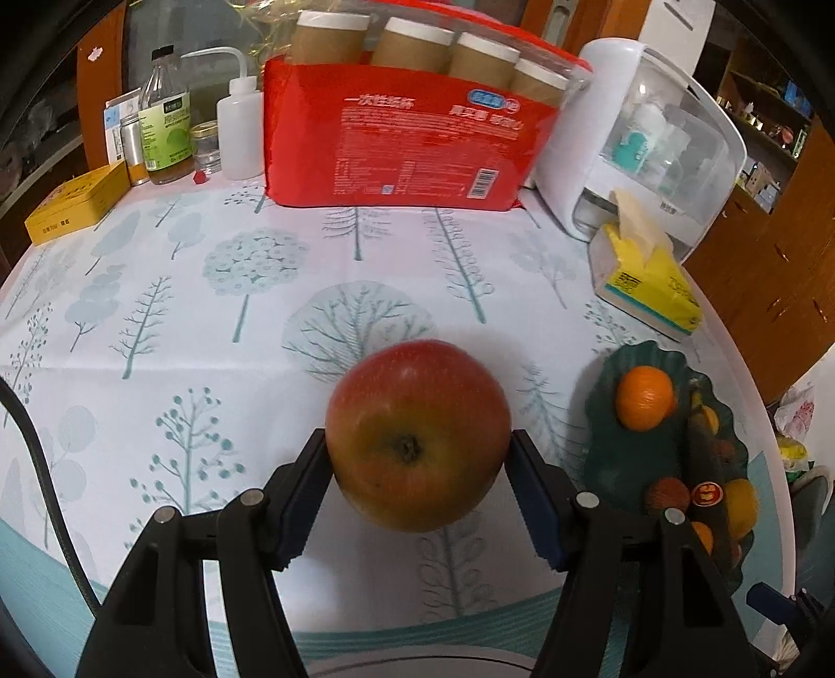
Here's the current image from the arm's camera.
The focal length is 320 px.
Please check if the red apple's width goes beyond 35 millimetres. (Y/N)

Y

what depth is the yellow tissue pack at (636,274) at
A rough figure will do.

Roughly 248 millimetres

